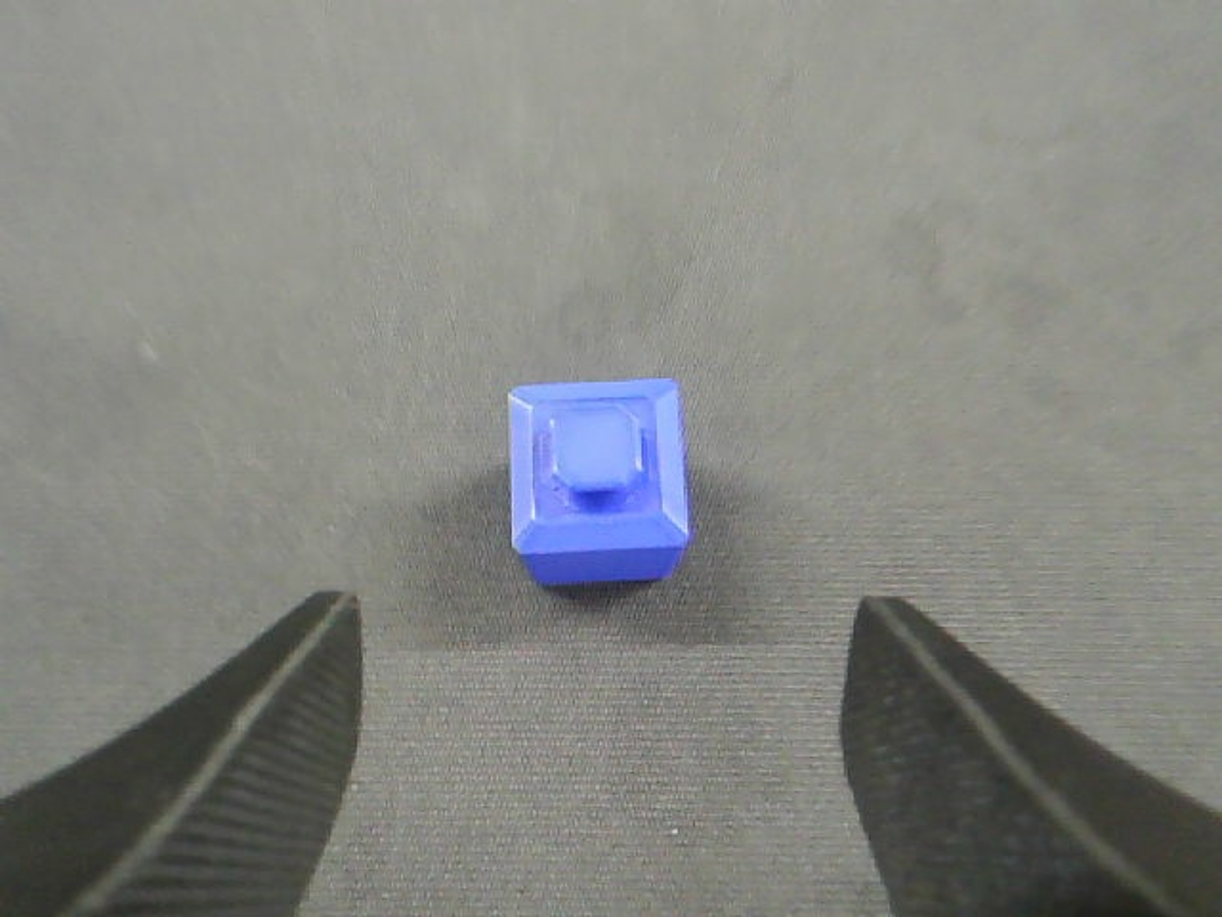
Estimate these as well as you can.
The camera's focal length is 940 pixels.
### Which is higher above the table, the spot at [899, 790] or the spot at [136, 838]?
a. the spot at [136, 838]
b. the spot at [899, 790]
a. the spot at [136, 838]

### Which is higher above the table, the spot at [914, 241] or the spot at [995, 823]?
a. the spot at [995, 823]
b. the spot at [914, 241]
a. the spot at [995, 823]

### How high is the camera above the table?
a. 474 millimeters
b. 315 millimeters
b. 315 millimeters

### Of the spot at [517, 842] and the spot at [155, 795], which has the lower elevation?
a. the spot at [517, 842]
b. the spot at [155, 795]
a. the spot at [517, 842]

